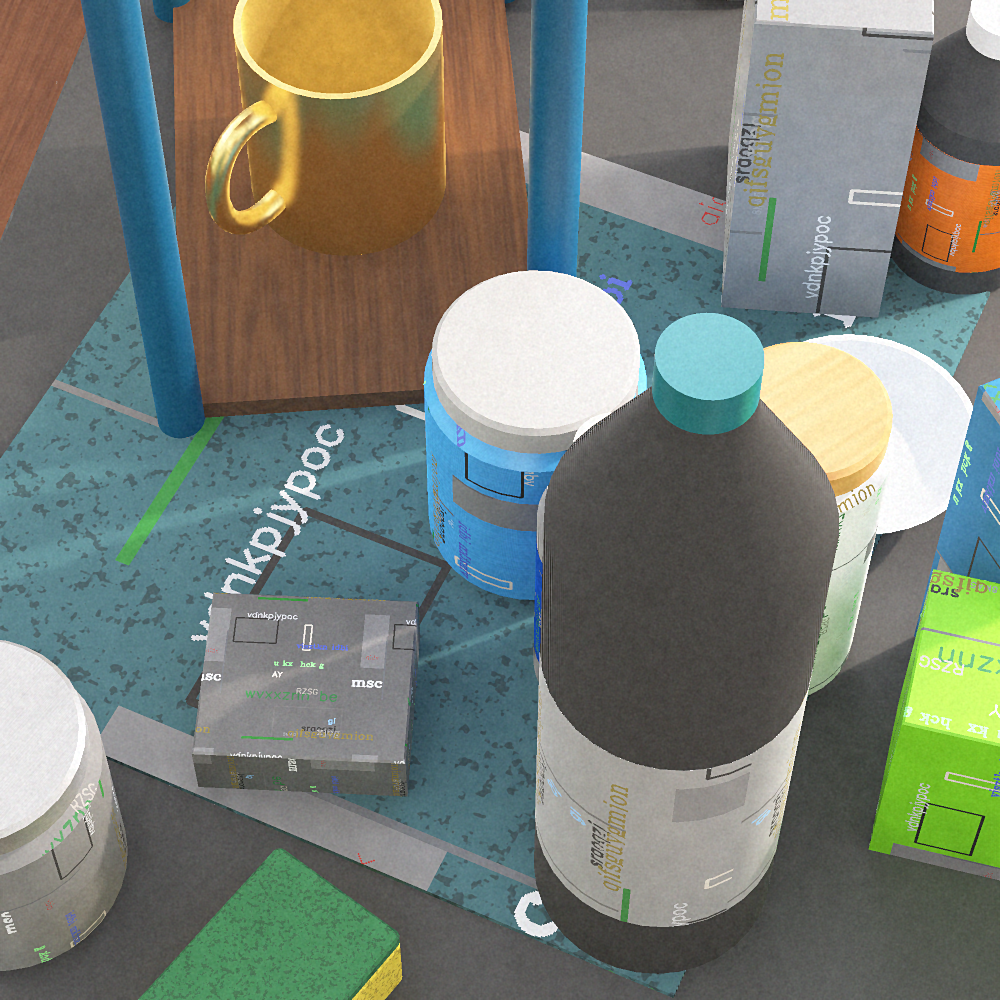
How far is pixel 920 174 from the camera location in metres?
1.071

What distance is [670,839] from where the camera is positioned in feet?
2.784

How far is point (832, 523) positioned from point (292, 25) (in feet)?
1.450

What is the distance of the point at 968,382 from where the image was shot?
1.091m

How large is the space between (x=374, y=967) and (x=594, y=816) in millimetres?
107

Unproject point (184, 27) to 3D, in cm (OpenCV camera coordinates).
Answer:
(-14.5, -21.7, 119.0)

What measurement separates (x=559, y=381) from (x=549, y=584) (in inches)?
7.11

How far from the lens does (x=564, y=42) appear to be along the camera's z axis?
898 mm

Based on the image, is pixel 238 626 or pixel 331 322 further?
pixel 331 322

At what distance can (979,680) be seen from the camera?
35.34 inches

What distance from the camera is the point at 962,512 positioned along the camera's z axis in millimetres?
935

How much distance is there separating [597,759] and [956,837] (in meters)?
0.187

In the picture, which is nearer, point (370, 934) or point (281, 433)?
point (370, 934)

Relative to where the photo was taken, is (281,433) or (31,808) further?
(281,433)

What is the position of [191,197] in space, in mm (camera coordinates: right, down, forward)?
(-135, -132, 1132)

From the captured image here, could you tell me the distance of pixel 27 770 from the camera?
2.866 feet

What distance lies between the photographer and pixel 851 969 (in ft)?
3.089
